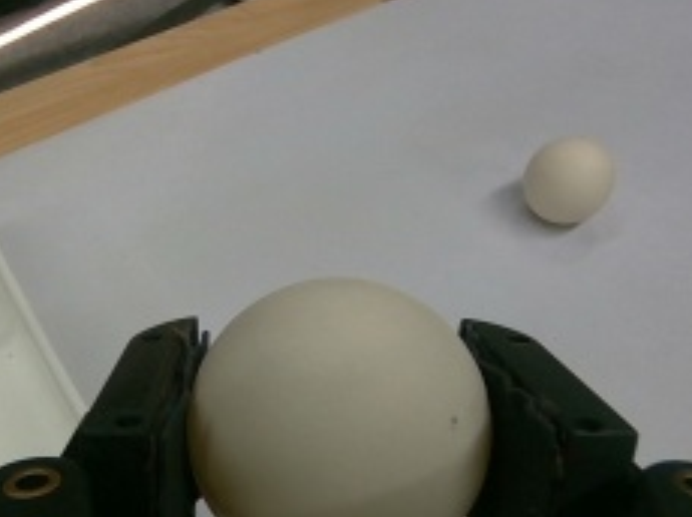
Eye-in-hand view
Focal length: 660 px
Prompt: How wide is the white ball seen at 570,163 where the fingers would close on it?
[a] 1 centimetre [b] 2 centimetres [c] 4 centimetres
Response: [c]

